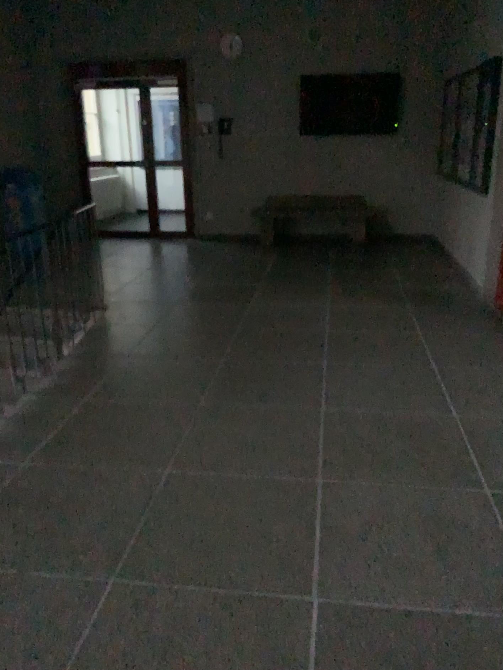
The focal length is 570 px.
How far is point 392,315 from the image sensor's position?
4643 mm

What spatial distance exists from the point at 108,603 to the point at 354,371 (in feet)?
7.06

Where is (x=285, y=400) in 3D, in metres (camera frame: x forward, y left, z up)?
(3.25, -0.19, -0.37)

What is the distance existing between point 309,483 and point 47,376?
1.97 m

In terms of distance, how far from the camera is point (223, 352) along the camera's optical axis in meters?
3.97

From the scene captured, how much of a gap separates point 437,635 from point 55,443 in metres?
1.91

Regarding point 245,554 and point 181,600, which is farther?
point 245,554

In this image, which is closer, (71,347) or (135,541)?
(135,541)

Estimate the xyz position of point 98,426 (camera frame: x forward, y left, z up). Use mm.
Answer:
(2991, 797, -480)

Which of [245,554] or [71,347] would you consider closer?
[245,554]

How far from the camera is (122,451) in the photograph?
276 cm

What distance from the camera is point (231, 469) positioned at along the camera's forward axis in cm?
260

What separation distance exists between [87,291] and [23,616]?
302cm

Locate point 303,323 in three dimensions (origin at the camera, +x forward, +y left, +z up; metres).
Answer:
(4.51, -0.41, 0.09)

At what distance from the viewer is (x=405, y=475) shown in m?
2.51

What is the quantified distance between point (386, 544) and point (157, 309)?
321 cm

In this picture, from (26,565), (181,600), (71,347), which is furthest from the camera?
(71,347)

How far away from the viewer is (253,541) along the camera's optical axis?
213 centimetres

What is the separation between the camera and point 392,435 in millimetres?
2840

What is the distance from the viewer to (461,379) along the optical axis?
3437 mm

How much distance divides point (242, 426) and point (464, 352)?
1.74 metres

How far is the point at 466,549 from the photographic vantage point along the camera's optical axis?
2066mm

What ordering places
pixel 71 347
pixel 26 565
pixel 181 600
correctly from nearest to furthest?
pixel 181 600 → pixel 26 565 → pixel 71 347
